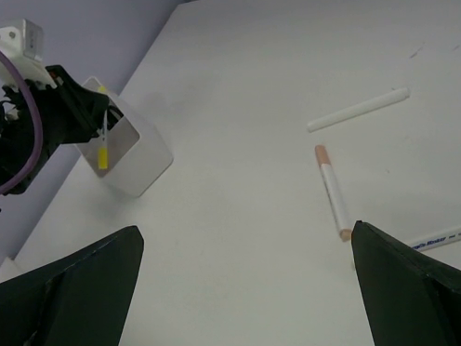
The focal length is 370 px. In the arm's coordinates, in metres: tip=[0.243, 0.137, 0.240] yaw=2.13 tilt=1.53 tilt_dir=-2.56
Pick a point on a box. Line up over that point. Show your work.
Box: at (137, 161)
Going straight down, the gripper lands at: (394, 343)
Error right in the image ≈ -0.301 m
Error up in the image ≈ 0.289 m
Image right, in the arm's axes = (cos(yaw), sin(yaw)) = (cos(2.13), sin(2.13)) = (-0.531, 0.848)
Image up, in the arm's axes = (-sin(yaw), cos(yaw)) = (-0.848, -0.531)
Move = error right × image right + error up × image up = -0.301 × (-0.531, 0.848) + 0.289 × (-0.848, -0.531) = (-0.085, -0.409) m
Target = tip + move = (0.243, 0.137) + (-0.085, -0.409) = (0.158, -0.272) m
Length of the move = √((-0.085)² + (-0.409)²) = 0.418 m
Lined up before the move (within 0.02 m)? 0.418 ≥ 0.02, so no
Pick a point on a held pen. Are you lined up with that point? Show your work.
Held pen: at (102, 155)
Going straight down, the gripper lands at: (394, 343)
Error right in the image ≈ -0.324 m
Error up in the image ≈ 0.280 m
Image right, in the arm's axes = (cos(yaw), sin(yaw)) = (cos(2.13), sin(2.13)) = (-0.531, 0.848)
Image up, in the arm's axes = (-sin(yaw), cos(yaw)) = (-0.848, -0.531)
Move = error right × image right + error up × image up = -0.324 × (-0.531, 0.848) + 0.280 × (-0.848, -0.531) = (-0.065, -0.423) m
Target = tip + move = (0.243, 0.137) + (-0.065, -0.423) = (0.178, -0.286) m
Length of the move = √((-0.065)² + (-0.423)²) = 0.428 m
Lined up (within 0.02 m)? 0.428 ≥ 0.02, so no
